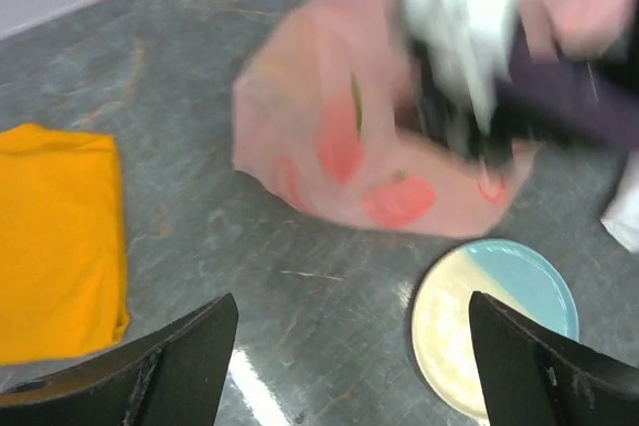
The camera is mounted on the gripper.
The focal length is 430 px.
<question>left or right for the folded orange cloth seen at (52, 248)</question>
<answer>left</answer>
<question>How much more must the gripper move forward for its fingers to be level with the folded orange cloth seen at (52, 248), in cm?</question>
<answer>approximately 19.5 cm</answer>
